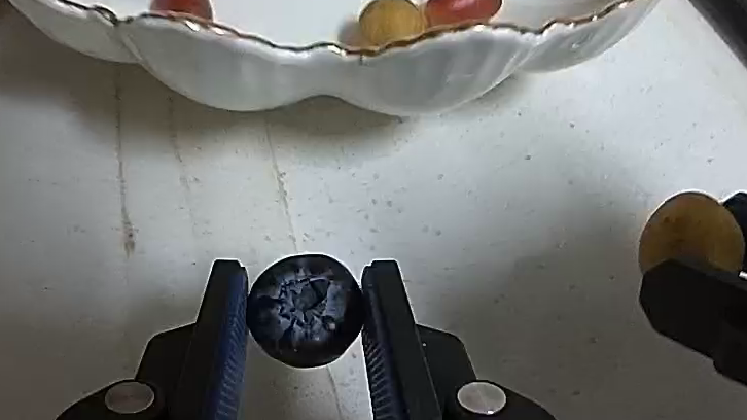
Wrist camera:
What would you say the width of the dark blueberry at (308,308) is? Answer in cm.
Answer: Approximately 2.2 centimeters.
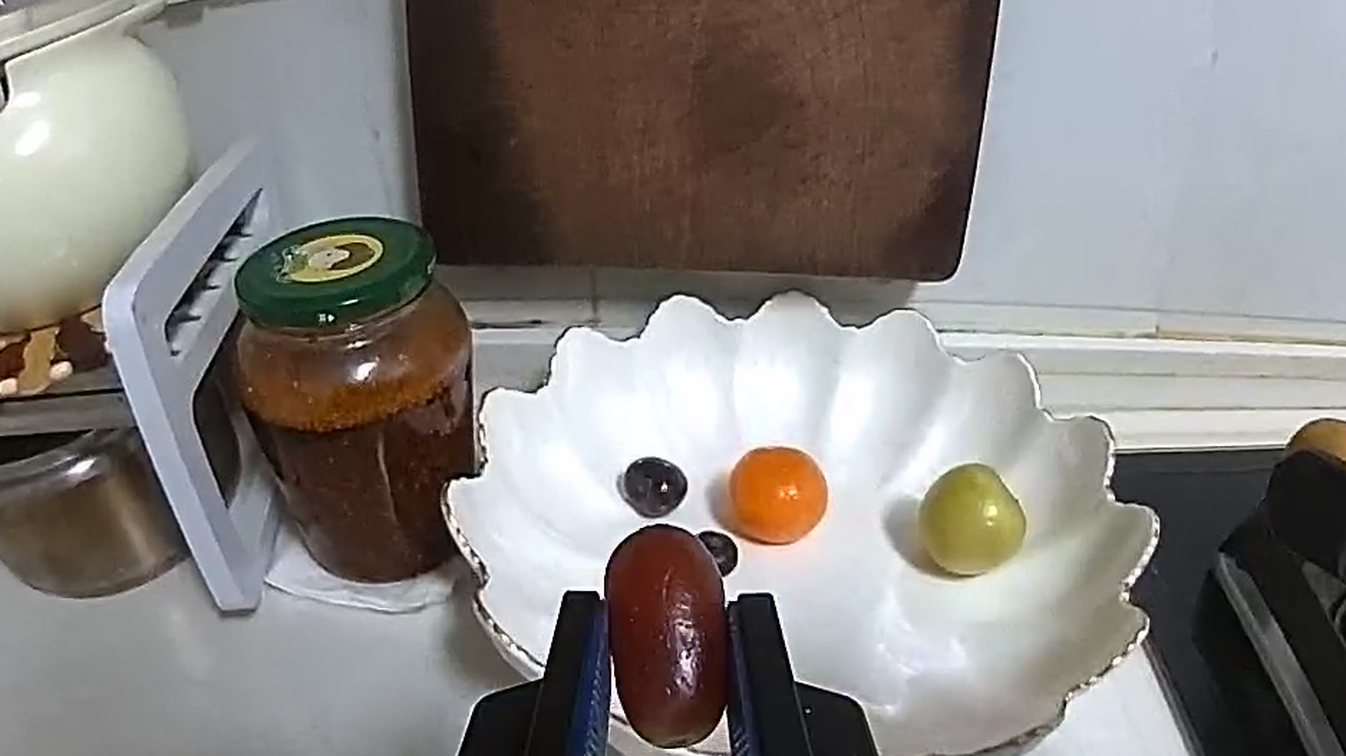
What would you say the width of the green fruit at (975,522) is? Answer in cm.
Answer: Approximately 4.4 centimeters.
